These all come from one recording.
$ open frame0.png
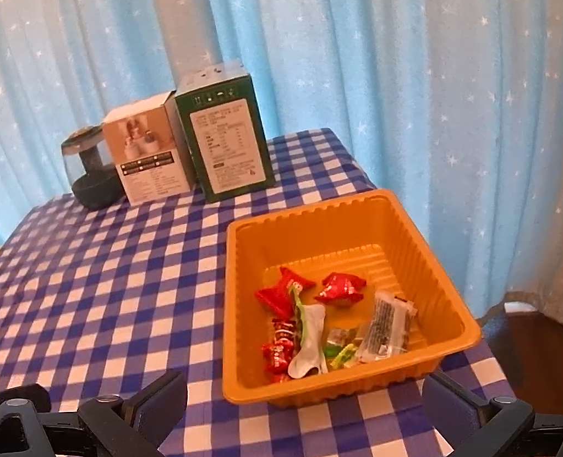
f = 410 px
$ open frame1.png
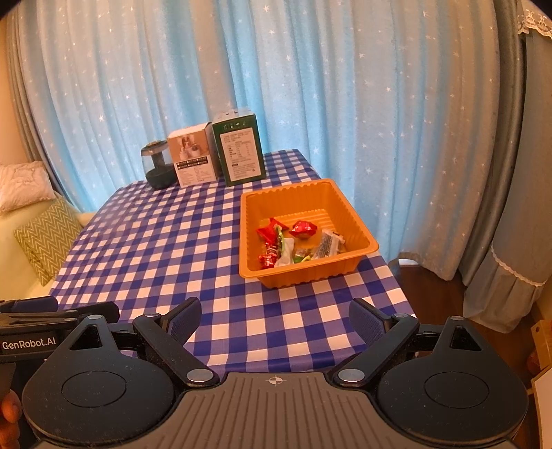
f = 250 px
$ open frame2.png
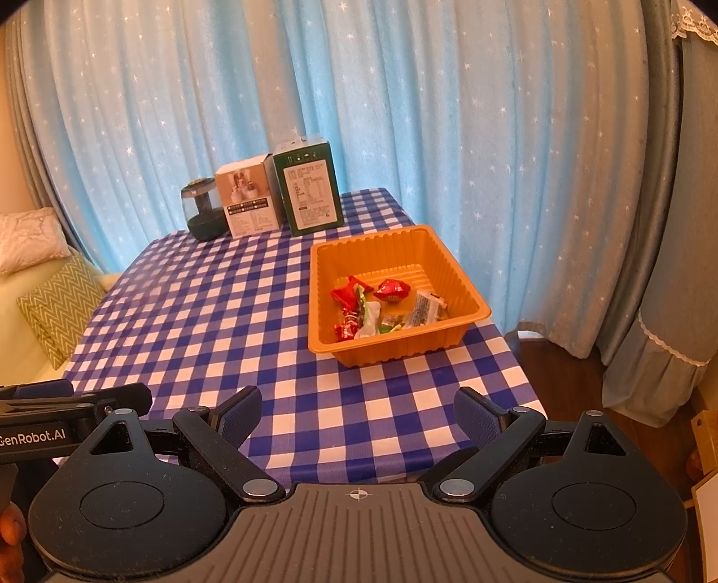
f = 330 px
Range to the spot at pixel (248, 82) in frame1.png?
90.9 centimeters from the camera.
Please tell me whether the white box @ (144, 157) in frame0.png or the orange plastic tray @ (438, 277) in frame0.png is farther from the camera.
The white box, I'd say.
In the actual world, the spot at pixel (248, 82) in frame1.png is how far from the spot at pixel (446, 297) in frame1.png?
Roughly 145.2 centimeters in a straight line.
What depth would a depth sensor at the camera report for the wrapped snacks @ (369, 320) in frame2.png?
The depth is 45.9 centimeters.
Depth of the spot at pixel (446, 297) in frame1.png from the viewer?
I'd estimate 117.6 centimeters.
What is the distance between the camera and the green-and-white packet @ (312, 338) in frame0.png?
It's 38.7 centimeters away.
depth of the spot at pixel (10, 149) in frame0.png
112.7 centimeters from the camera.
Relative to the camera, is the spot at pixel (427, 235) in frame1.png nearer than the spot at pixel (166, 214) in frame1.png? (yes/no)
no
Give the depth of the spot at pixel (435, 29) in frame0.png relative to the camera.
About 79.2 centimeters.
